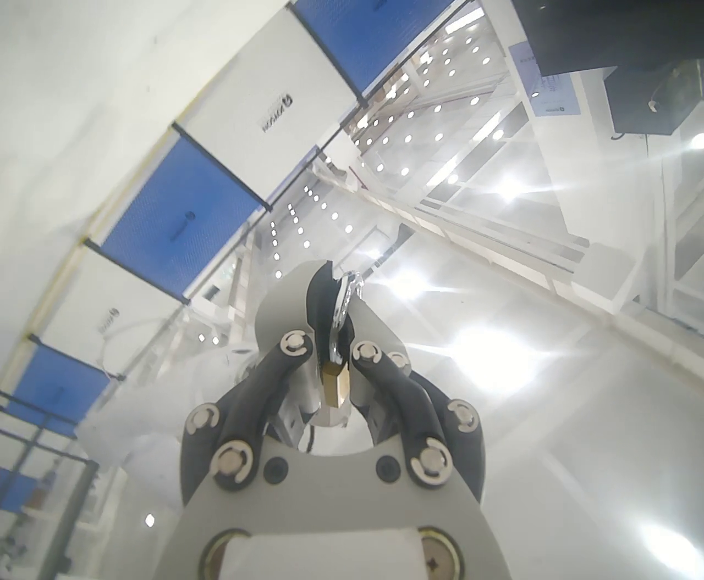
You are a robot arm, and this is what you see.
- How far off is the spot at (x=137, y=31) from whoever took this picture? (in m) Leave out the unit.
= 0.170
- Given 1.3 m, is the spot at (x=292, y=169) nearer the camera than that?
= nope
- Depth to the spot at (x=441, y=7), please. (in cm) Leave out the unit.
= 230.5
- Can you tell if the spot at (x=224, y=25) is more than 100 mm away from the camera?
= yep
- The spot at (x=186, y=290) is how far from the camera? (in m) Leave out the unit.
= 3.173
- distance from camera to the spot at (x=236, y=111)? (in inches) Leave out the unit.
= 93.2
